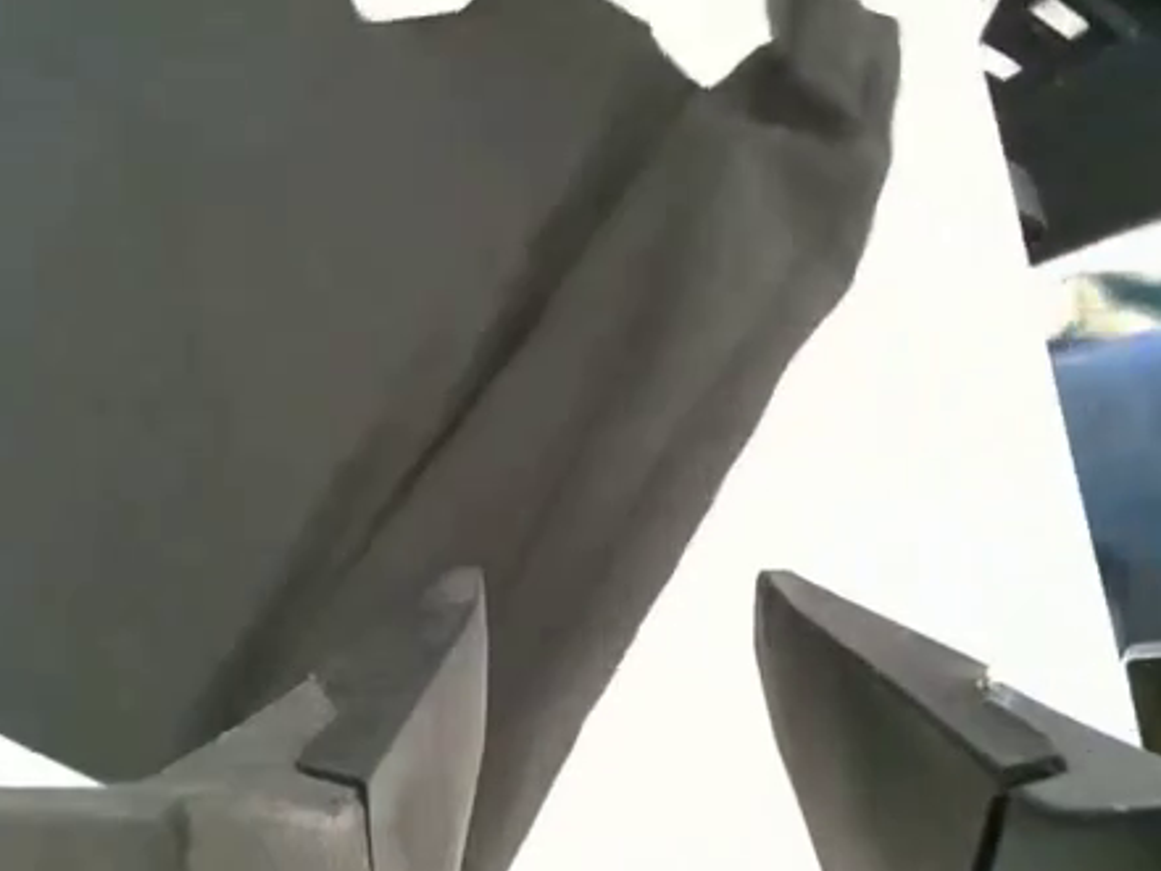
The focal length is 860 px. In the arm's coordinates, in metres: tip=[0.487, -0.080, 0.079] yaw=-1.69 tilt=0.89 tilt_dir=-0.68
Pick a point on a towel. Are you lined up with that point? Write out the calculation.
Towel: pixel (725, 340)
Spot straight below the gripper: (393, 686)
Gap right in the image ≈ 0.079 m
Gap up in the image ≈ 0.094 m
Image right, in the arm's axes = (cos(yaw), sin(yaw)) = (cos(-1.69), sin(-1.69)) = (-0.119, -0.993)
Image up, in the arm's axes = (-sin(yaw), cos(yaw)) = (0.993, -0.119)
Move = gap right * image right + gap up * image up = 0.079 * (-0.119, -0.993) + 0.094 * (0.993, -0.119) = (0.084, -0.090) m
Target = tip + move = (0.487, -0.080) + (0.084, -0.090) = (0.571, -0.170) m
Length of the move = sqrt(0.084^2 + (-0.090)^2) = 0.123 m
Lined up (within 0.02 m)? 0.123 >= 0.02, so no
